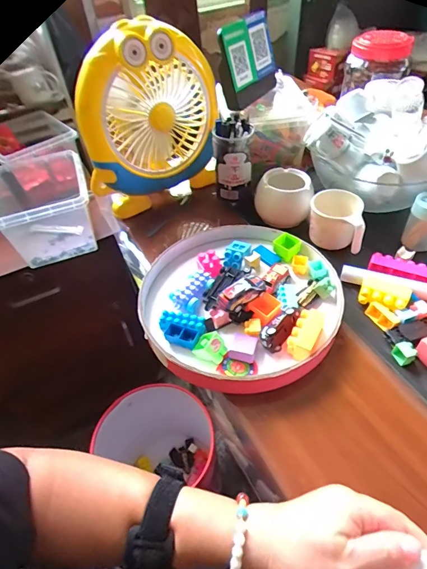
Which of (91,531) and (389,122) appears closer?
(91,531)

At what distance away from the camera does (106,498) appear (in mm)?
275

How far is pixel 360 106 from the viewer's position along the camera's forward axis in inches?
24.49

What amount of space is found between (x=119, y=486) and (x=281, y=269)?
0.325m

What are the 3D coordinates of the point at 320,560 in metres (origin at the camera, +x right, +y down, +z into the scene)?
(0.070, 0.181, 0.235)

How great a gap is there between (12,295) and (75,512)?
1.616 feet

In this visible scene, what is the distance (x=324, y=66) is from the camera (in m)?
1.340

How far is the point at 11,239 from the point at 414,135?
0.736 m

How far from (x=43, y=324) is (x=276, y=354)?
56.2 cm

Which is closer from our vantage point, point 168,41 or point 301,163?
point 168,41

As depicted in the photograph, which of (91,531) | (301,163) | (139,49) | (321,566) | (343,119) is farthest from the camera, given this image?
(301,163)

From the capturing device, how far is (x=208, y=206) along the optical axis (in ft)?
2.160

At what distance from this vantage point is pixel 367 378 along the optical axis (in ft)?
1.331

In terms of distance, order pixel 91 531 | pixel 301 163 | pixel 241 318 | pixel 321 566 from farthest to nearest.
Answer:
pixel 301 163
pixel 241 318
pixel 91 531
pixel 321 566

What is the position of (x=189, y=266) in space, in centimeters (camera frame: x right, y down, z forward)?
(-3.6, -2.8, 54.3)

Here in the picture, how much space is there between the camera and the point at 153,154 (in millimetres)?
589

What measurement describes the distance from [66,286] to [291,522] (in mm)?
578

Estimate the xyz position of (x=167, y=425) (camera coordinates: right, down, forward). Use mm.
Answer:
(-134, 408, 1039)

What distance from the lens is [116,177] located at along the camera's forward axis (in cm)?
57.9

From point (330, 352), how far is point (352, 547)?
22.1 cm

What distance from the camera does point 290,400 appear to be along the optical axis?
1.317ft

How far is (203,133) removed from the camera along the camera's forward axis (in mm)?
631

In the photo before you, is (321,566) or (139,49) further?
(139,49)
